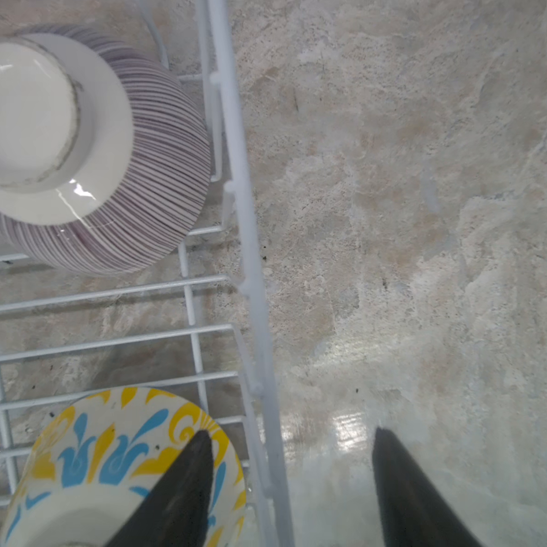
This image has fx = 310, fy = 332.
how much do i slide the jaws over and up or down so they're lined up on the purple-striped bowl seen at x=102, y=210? 3.0 in to the left, 2.0 in up
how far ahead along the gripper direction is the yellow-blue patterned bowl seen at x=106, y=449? about 1.2 in
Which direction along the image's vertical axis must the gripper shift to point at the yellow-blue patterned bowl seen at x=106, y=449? down
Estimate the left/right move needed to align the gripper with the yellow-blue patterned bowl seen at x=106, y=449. 3.3 in to the left
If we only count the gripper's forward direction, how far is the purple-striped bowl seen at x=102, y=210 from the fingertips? about 2.6 in
